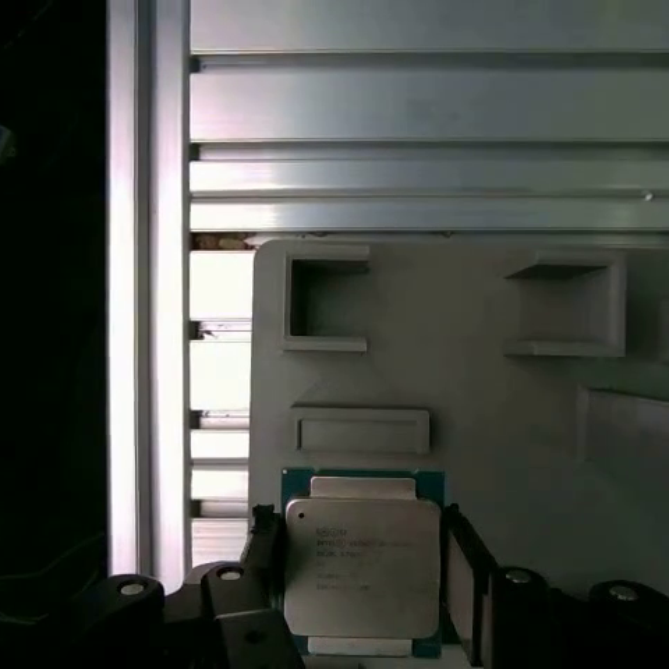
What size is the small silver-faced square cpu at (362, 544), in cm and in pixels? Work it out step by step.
Physical size ≈ 4.1 cm
Edge pixels: (361, 637), (364, 478)
Size in pixels = sqrt((364 - 361)^2 + (637 - 478)^2) = 159 px
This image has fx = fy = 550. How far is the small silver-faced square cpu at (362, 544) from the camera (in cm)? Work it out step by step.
Depth = focal length * physical size / size in pixels = 550 * 4.1 / 159 = 14.2 cm
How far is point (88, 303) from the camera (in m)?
1.070
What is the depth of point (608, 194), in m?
0.243
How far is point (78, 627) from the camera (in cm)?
9.0
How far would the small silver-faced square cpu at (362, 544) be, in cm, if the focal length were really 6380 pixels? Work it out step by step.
Depth = focal length * physical size / size in pixels = 6380 * 4.1 / 159 = 164.5 cm
